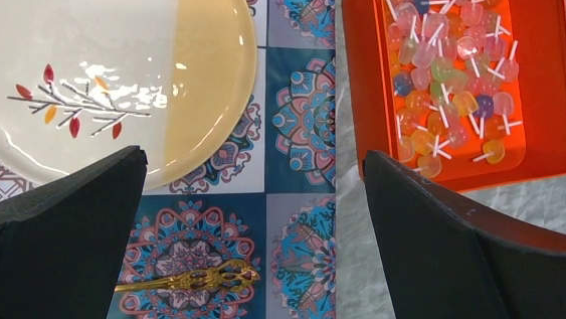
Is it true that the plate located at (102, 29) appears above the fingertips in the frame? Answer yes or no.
yes
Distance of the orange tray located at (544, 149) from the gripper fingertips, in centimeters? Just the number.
34.5
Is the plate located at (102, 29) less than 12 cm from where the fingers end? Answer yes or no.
no
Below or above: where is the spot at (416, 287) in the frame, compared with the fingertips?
below
